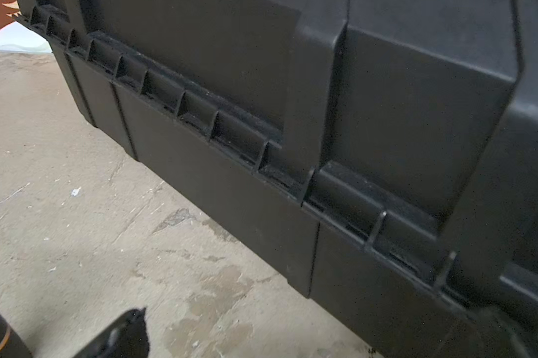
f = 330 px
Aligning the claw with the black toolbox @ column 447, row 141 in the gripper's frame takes 42 mm right and 41 mm up.
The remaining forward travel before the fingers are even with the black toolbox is 30 mm.
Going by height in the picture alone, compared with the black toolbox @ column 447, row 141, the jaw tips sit lower.
